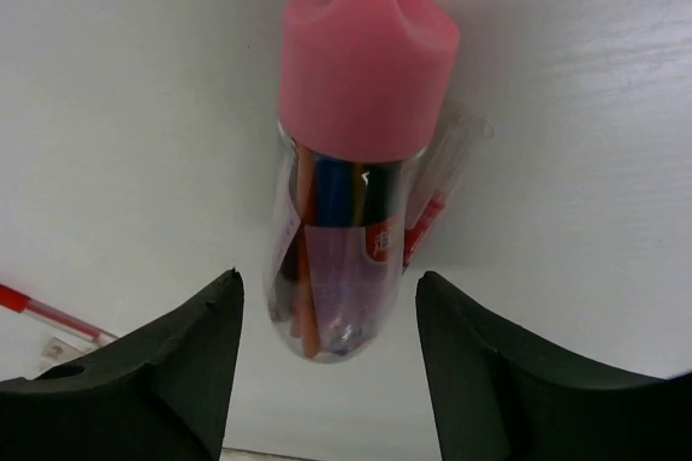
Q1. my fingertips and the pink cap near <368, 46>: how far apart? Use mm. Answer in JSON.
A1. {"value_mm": 76}

